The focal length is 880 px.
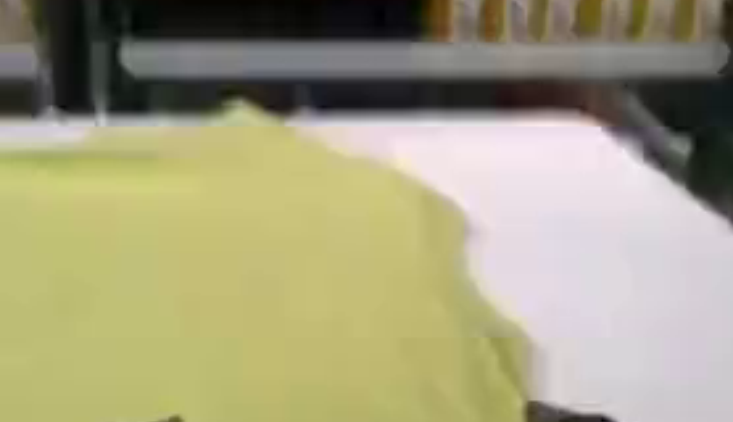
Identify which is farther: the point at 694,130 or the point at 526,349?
the point at 694,130

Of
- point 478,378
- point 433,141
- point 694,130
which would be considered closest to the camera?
point 478,378

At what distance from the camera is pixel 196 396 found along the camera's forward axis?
1.139ft

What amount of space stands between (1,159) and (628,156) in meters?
0.413

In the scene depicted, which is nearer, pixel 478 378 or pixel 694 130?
pixel 478 378

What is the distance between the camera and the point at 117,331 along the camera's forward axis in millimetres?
383

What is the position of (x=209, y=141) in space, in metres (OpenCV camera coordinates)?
(-0.103, -0.045, 0.573)

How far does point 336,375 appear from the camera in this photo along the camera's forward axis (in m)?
0.365

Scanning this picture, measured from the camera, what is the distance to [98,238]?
45.6 cm

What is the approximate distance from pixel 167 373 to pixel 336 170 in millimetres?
226

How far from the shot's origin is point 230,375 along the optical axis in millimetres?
360

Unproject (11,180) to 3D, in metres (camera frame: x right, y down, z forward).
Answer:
(-0.210, -0.018, 0.509)

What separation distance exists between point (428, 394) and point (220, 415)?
0.086m

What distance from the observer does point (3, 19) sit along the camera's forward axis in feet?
3.427

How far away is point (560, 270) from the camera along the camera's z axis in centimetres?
46.4

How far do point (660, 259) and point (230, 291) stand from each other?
0.234m

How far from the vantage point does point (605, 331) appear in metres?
0.414

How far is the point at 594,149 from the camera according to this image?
61.9 cm

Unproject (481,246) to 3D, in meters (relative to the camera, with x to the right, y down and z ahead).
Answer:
(0.062, 0.020, 0.479)

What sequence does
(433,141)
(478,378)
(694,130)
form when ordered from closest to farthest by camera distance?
(478,378)
(433,141)
(694,130)

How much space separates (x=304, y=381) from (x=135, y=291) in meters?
0.105

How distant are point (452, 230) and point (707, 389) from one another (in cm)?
16.5
